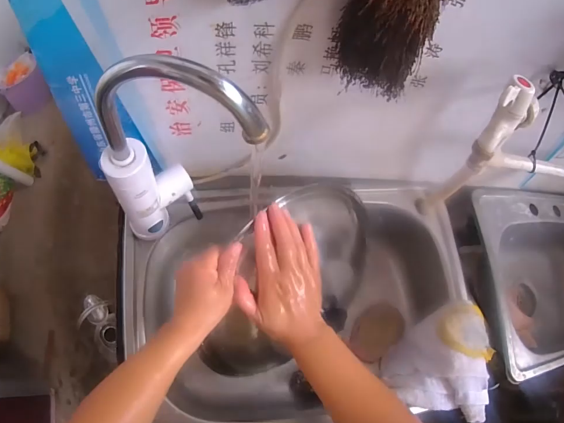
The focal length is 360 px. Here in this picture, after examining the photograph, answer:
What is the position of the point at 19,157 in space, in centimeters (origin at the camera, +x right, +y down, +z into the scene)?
(-119.4, -27.6, 132.0)

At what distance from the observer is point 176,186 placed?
0.442 metres

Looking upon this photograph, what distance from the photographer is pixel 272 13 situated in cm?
30.6

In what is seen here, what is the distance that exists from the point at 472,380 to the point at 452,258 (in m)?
0.200

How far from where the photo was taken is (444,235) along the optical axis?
0.558 m

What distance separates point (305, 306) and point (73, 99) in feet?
1.167

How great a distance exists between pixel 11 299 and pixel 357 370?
139.6 centimetres

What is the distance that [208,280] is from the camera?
1.181 ft

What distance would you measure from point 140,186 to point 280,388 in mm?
426

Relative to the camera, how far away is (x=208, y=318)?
35.6 centimetres

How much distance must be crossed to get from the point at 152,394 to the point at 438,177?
1.718 ft

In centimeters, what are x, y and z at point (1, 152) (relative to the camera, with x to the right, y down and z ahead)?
(-128.6, -30.5, 128.3)

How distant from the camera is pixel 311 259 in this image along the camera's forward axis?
40.8 cm

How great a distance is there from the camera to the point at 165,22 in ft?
0.981

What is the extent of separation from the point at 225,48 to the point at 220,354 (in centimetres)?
37.9

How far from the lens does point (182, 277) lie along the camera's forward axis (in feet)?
1.205

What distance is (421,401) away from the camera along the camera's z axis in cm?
44.2

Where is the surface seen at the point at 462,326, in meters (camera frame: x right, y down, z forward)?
(0.282, 0.168, 0.482)
